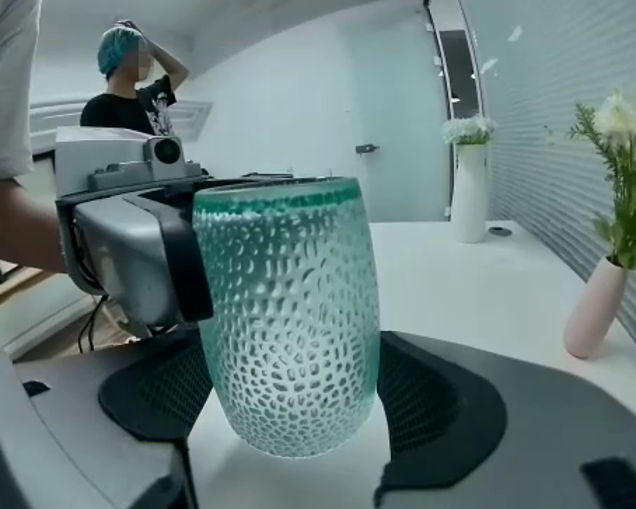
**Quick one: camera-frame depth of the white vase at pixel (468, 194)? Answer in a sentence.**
From the viewpoint of this photo, the white vase at pixel (468, 194) is 45 cm away.

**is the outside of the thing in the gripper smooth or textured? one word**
Textured

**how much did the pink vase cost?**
I can't tell its price from the photo.

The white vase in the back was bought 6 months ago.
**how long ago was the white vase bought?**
6 months ago

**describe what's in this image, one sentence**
A gripper holds a teal-tinted textured glass container over a white surface, with flowers in two vases to the right and a person in a teal cap in the background.

